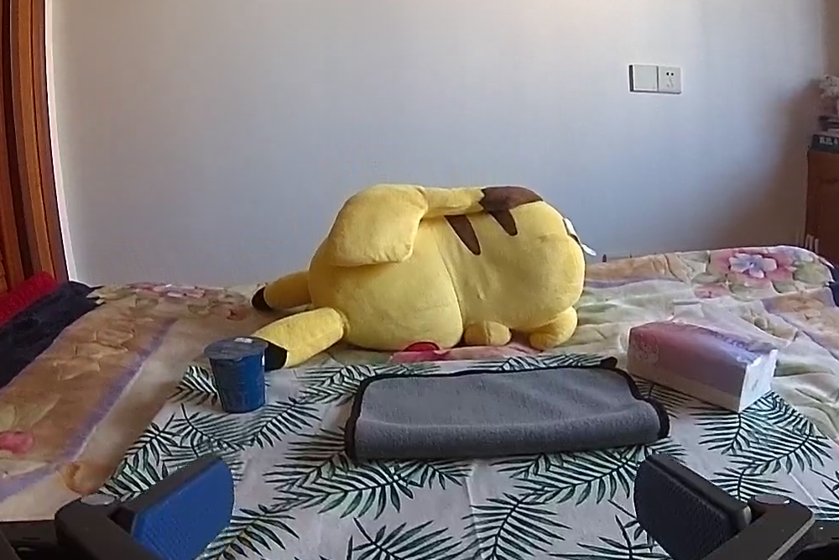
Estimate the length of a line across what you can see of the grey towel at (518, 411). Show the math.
Real size ≈ 28.2 cm
Opposite edges: (348, 421), (656, 404)
Size in the image = √((656 - 348)² + (421 - 404)²) = 308 px
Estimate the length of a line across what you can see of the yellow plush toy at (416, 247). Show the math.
Real size ≈ 21.1 cm
Opposite edges: (412, 186), (423, 341)
Size in the image = √((423 - 412)² + (341 - 186)²) = 155 px
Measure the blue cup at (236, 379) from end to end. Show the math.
Real size ≈ 7.9 cm
Opposite edges: (236, 337), (236, 412)
Size in the image = 412 - 337 = 75 px
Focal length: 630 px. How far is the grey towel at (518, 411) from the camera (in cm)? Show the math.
Depth = focal length · real size / size in the image = 630 · 28.2 / 308 = 57.7 cm
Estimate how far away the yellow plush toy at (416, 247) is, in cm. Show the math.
Depth = focal length · real size / size in the image = 630 · 21.1 / 155 = 85.8 cm
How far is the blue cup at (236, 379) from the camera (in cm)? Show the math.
Depth = focal length · real size / size in the image = 630 · 7.9 / 75 = 66.4 cm
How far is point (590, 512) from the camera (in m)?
0.45
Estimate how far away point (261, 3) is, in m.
1.63
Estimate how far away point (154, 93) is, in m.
1.69
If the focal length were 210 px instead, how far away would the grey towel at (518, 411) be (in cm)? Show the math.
Depth = focal length · real size / size in the image = 210 · 28.2 / 308 = 19.2 cm
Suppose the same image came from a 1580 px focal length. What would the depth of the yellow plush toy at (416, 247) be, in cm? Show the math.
Depth = focal length · real size / size in the image = 1580 · 21.1 / 155 = 215.1 cm
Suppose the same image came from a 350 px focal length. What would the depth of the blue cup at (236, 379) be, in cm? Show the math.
Depth = focal length · real size / size in the image = 350 · 7.9 / 75 = 36.9 cm
